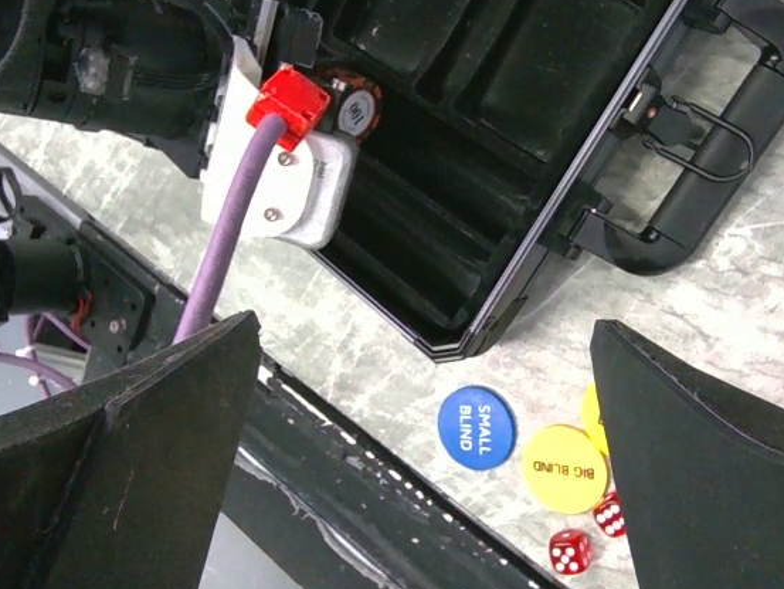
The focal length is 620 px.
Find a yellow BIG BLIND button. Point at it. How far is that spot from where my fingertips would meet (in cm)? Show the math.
Where the fingertips would meet: pixel (422, 328), depth ≈ 14.9 cm
Yellow BIG BLIND button: pixel (566, 473), depth ≈ 33.7 cm
Ahead = object depth − fingertip depth = 33.7 − 14.9 = 18.8 cm
Right of the fingertips ≈ 7.2 cm
Down from the fingertips ≈ 10.3 cm
Total distance = √(ahead² + right² + down²) = √(18.8² + 7.2² + 10.3²) = 22.6 cm
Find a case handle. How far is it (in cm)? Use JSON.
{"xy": [654, 250], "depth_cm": 29.8}
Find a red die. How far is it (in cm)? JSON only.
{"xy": [570, 551], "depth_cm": 32.5}
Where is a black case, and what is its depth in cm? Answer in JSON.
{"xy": [512, 26], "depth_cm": 34.6}
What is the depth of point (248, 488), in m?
0.444
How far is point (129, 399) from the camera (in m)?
0.090
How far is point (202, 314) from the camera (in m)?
0.169
